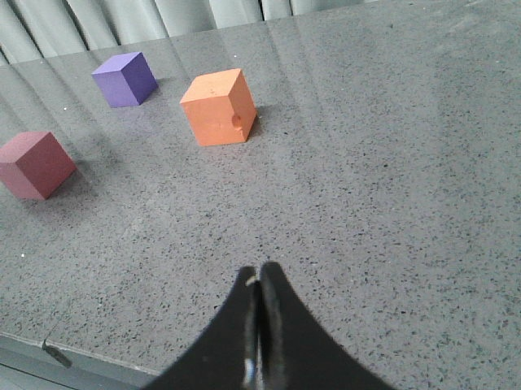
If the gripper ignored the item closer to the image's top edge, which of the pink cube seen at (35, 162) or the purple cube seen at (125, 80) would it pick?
the pink cube
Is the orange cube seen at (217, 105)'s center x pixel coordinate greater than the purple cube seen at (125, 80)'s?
yes
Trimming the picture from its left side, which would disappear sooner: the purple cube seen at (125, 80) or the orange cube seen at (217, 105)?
the purple cube
